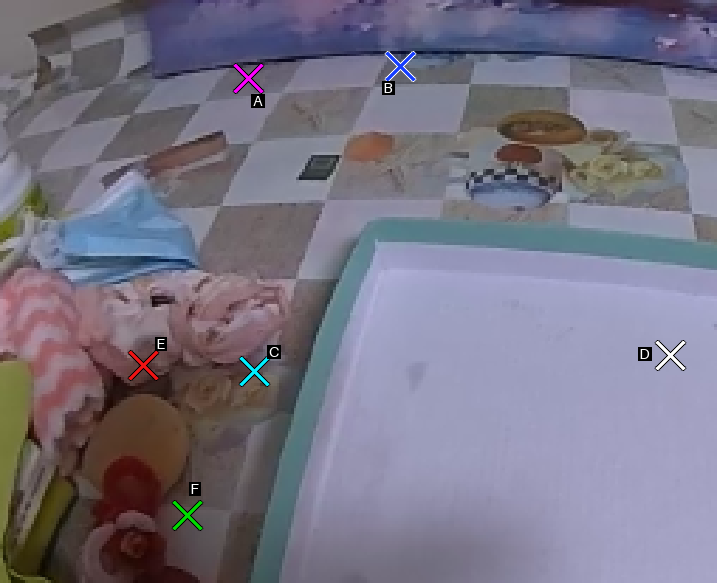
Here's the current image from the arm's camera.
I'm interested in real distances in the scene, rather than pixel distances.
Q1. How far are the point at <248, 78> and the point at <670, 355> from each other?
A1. 387 mm

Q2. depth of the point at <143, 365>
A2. 292 mm

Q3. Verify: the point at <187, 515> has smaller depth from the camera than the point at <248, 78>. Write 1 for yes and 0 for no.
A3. 1

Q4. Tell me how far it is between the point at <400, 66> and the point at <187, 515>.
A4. 347 mm

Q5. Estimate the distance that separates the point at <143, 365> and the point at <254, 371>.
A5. 52 mm

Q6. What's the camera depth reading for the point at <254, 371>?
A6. 303 mm

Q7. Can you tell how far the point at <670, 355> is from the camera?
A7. 264 mm

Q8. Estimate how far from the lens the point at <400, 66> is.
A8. 477 mm

